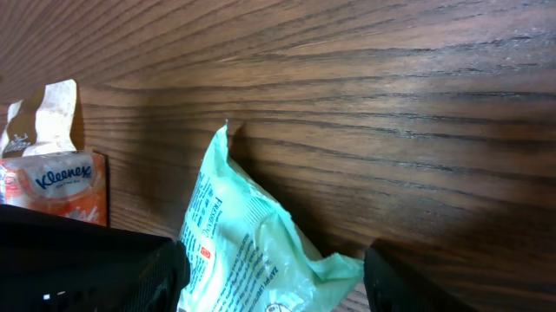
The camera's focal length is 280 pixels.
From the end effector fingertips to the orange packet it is 15.9 cm.
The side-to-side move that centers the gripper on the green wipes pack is 0.5 cm left.
